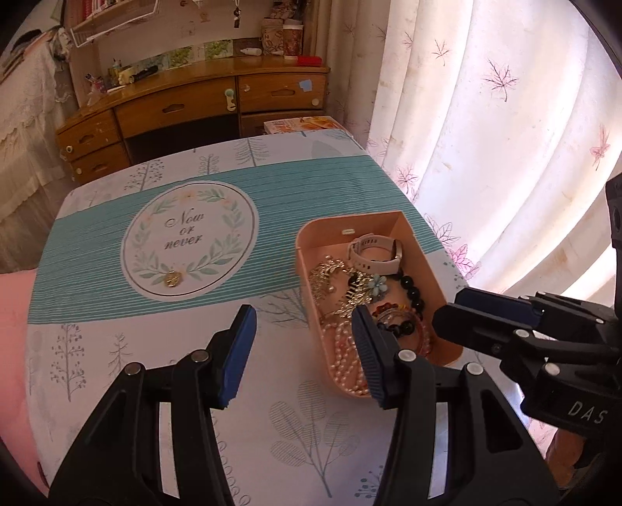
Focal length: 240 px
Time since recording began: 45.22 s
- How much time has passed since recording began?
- 45.22 seconds have passed since recording began.
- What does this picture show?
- A black gripper reaches over a table with a patterned cloth, where an open box of jewelry sits near a curtained window and a wooden desk.
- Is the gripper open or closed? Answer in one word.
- Open
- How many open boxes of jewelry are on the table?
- Just one
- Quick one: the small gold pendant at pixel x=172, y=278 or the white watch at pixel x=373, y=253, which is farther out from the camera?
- Farther: the white watch
